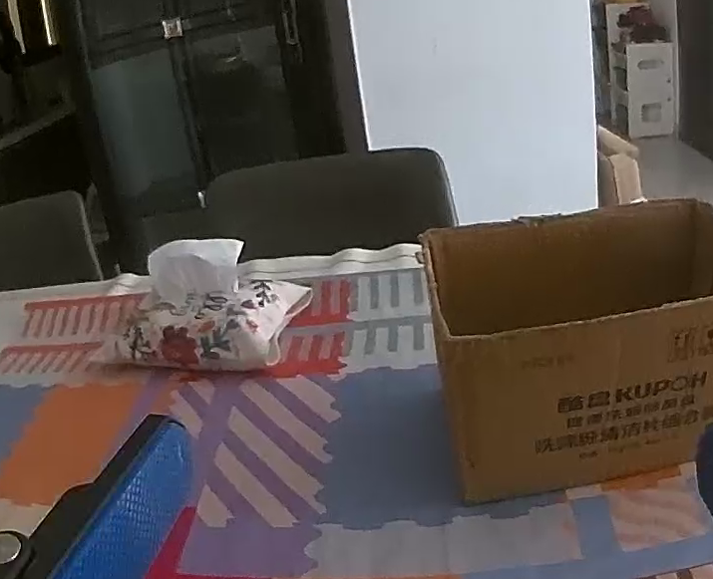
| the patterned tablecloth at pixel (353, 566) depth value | 383 mm |
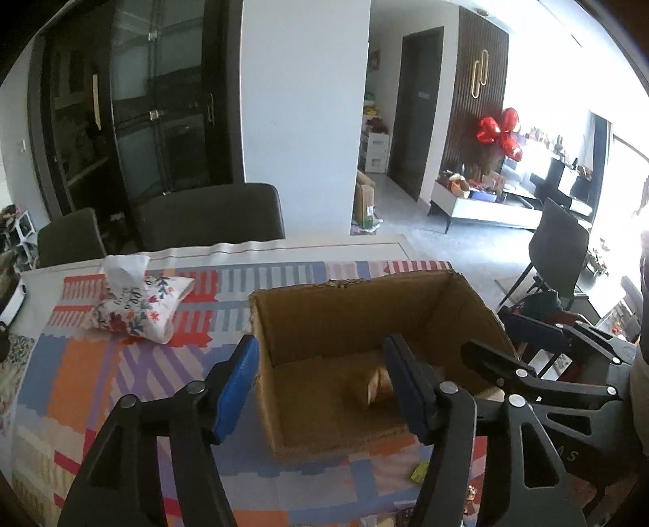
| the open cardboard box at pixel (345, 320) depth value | 279 mm |
